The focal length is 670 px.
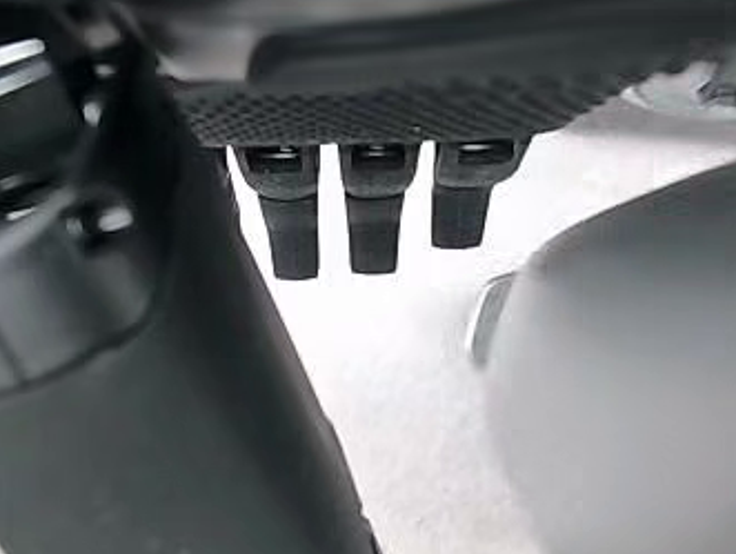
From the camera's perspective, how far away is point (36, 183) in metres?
0.054

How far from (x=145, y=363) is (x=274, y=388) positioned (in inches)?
0.67

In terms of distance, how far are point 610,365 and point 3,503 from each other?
9.1cm

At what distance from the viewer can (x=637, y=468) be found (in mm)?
103

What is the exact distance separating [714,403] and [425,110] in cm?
5.6

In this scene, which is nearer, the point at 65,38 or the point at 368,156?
the point at 65,38

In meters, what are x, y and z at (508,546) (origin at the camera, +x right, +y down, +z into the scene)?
(0.106, 0.204, 0.503)

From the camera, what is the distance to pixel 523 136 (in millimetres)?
98

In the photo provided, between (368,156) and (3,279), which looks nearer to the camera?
(3,279)

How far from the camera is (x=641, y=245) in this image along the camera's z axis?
116 millimetres

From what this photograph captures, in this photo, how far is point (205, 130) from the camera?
0.087 metres

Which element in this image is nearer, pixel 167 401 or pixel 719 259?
pixel 167 401

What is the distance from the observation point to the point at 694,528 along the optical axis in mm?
95

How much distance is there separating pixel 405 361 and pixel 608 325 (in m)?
0.409

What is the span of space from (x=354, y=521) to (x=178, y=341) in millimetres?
42

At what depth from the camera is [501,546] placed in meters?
0.503

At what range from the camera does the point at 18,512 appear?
2.41 inches

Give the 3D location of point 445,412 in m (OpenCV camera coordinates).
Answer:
(0.059, 0.104, 0.513)

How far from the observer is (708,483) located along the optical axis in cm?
9.3

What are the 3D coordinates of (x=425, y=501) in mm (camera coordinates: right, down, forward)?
(44, 174, 511)
